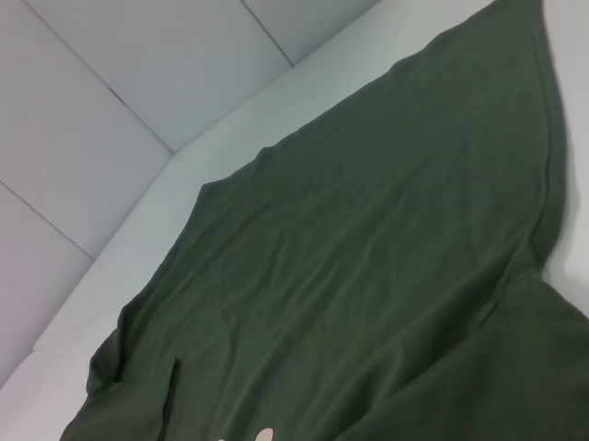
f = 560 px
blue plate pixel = blue plate not found
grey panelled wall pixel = (110, 82)
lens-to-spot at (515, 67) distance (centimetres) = 44
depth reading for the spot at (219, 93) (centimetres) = 116
